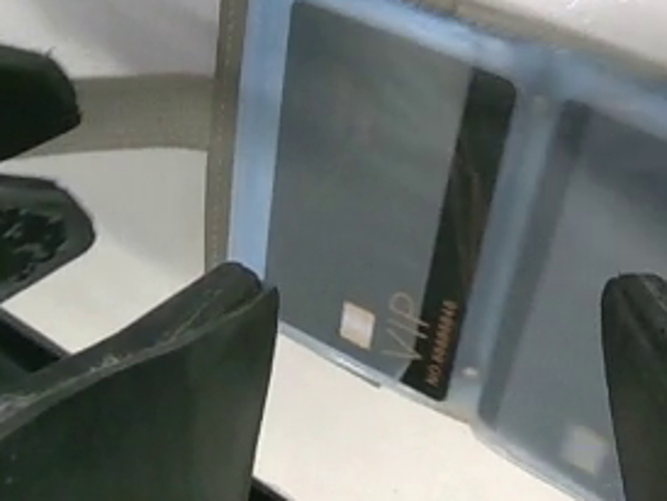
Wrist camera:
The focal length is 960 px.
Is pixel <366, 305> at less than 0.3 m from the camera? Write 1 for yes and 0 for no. 1
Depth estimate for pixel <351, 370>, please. 0.241 m
